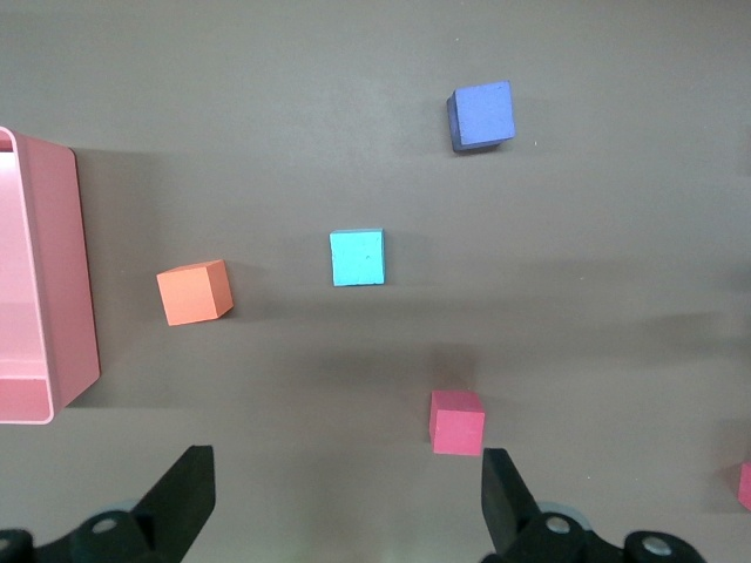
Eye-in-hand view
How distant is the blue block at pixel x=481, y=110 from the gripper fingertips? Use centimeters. 42.1
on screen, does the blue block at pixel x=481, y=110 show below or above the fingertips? above
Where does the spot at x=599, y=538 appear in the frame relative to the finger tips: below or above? below
